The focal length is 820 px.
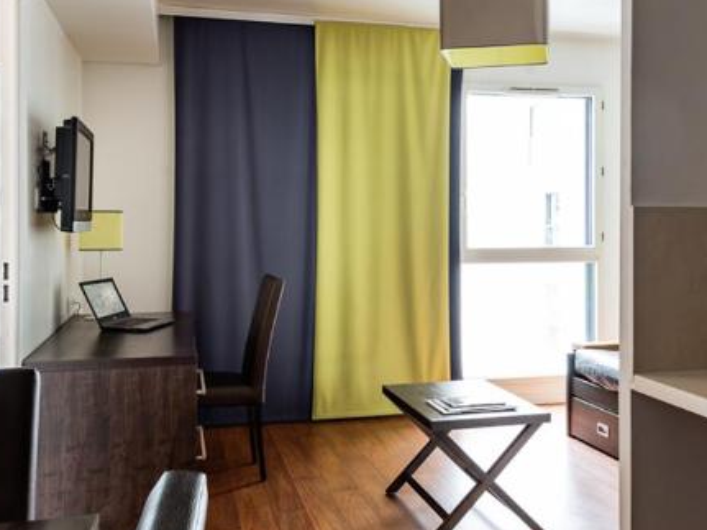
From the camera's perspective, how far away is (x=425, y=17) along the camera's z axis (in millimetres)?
5303

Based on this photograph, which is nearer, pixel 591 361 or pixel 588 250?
pixel 591 361

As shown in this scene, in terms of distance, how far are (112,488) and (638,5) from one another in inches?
100

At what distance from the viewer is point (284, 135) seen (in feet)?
17.6

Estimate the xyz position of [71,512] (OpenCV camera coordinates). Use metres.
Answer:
(-1.06, 0.94, 3.20)

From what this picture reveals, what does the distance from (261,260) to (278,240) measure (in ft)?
0.54

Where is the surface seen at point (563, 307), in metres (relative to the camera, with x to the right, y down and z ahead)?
(1.56, 0.31, 6.01)

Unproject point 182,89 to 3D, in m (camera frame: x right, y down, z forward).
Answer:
(-1.06, -1.10, 5.24)

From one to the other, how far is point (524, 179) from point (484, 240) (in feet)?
1.75

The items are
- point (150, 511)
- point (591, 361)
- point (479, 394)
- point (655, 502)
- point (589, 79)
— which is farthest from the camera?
point (589, 79)

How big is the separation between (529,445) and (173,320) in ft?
7.06

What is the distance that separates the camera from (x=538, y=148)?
232 inches

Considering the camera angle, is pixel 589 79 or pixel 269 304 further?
pixel 589 79

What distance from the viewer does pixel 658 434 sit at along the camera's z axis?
6.24 feet

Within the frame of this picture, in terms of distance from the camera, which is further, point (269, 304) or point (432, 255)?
point (432, 255)

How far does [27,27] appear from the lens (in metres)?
3.55

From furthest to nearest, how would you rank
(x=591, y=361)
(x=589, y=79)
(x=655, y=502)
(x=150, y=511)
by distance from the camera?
(x=589, y=79) > (x=591, y=361) > (x=655, y=502) > (x=150, y=511)

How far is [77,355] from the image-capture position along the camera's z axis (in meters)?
3.42

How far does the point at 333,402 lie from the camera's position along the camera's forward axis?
17.8 feet

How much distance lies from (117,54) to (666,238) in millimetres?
4069

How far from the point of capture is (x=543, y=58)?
3.67 metres

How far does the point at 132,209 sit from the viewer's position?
5.30 meters

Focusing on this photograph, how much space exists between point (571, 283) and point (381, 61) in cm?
213
